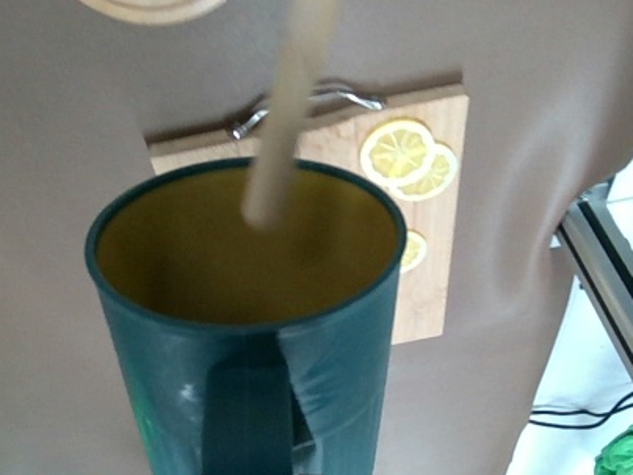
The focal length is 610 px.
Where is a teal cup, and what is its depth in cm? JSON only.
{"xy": [251, 334], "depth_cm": 12.9}
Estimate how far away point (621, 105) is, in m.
0.479
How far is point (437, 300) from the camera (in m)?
0.646
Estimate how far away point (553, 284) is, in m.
0.673
